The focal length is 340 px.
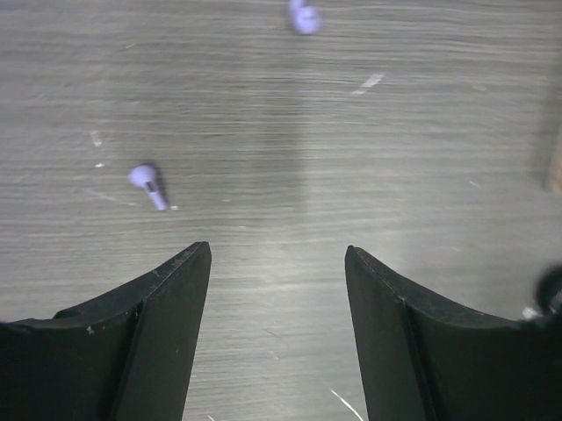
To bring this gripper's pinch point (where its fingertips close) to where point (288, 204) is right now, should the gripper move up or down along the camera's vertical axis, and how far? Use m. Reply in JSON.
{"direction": "up", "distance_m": 0.022}

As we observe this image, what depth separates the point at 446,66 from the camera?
23.9 cm

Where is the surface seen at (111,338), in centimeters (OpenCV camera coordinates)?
(-3.2, 2.4, 6.4)

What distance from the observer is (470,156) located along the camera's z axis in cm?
25.6

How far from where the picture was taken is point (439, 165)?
0.836 ft

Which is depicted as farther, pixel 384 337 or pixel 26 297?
pixel 26 297

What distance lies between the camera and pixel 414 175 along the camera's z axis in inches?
10.02

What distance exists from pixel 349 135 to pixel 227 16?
0.111 metres

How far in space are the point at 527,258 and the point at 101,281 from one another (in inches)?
13.17

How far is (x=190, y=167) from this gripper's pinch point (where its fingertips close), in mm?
114

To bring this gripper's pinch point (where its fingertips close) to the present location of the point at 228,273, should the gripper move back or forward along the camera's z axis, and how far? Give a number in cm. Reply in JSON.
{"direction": "forward", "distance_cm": 10.5}

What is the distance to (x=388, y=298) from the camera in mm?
91

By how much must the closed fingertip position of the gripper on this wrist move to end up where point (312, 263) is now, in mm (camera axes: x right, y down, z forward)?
(26, 22, 111)

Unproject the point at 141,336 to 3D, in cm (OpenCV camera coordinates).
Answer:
(-3.2, 2.8, 7.8)

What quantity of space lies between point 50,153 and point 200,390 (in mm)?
208

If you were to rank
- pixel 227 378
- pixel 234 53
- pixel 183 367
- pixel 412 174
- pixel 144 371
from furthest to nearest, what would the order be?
pixel 227 378, pixel 412 174, pixel 234 53, pixel 183 367, pixel 144 371

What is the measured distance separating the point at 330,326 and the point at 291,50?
20.6cm

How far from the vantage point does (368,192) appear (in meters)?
0.253

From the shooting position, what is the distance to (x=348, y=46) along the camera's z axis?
0.229m

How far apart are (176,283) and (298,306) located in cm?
17.9

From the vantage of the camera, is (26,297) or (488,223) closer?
(26,297)

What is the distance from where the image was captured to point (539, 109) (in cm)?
25.4

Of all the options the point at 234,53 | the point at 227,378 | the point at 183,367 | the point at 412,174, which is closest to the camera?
the point at 183,367

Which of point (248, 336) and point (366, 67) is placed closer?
point (366, 67)

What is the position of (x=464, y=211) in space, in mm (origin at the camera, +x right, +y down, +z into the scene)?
(143, 0, 266)

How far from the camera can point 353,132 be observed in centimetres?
24.2

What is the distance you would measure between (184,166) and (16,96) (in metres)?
0.110
